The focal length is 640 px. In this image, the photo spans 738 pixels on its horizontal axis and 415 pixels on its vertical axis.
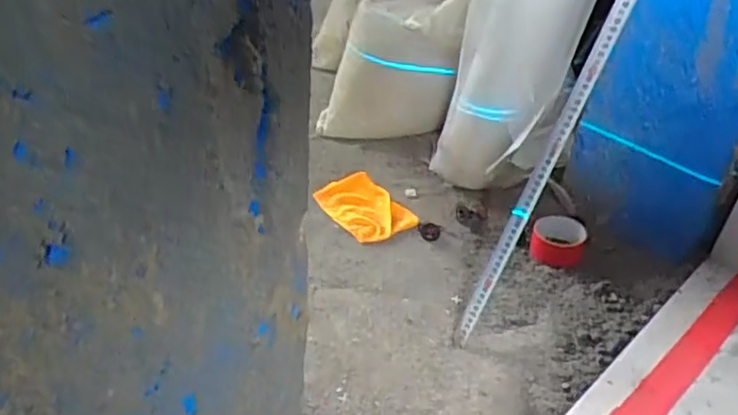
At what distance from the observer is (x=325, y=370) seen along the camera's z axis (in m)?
0.808

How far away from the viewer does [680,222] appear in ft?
3.242

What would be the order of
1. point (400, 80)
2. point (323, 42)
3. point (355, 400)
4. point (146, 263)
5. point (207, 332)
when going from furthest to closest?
1. point (323, 42)
2. point (400, 80)
3. point (355, 400)
4. point (207, 332)
5. point (146, 263)

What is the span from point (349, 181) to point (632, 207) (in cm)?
45.1

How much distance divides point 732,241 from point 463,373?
484 mm

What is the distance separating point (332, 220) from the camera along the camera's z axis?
1052 mm

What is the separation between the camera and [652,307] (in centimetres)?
93.6

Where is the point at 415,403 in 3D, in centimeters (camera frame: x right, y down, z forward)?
(5.7, 23.9, 78.6)

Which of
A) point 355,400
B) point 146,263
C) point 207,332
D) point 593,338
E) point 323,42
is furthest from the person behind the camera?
point 323,42

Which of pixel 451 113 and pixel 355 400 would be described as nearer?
pixel 355 400

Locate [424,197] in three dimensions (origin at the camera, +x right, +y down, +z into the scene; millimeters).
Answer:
(94, -17, 1101)

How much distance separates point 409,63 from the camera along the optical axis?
1.099 metres

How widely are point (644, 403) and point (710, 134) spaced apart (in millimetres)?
403

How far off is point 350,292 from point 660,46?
1.786 ft

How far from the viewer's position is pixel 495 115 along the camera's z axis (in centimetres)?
102.7

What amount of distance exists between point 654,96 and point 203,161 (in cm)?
87.6

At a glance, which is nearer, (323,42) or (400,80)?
(400,80)

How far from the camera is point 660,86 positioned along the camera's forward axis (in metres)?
0.922

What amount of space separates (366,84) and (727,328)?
0.703 metres

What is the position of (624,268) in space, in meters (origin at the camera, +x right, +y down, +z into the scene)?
(0.395, 0.094, 0.997)

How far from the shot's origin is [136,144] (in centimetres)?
18.2

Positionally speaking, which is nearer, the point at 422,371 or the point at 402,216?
the point at 422,371

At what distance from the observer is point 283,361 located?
28.5 cm
